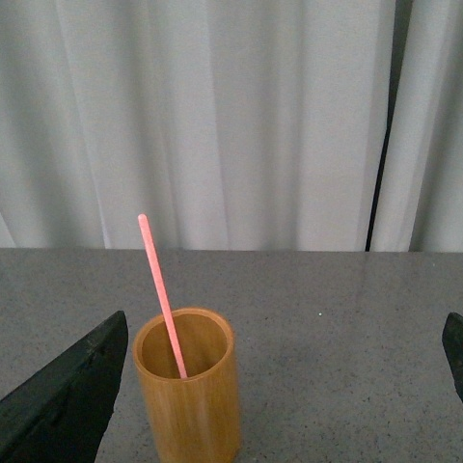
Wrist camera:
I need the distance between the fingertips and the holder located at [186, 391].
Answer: 7.8 inches
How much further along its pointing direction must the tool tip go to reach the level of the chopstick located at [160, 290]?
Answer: 6.9 inches
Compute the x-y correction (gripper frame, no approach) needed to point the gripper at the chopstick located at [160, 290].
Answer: 3.1 inches to the left, then 5.0 inches down
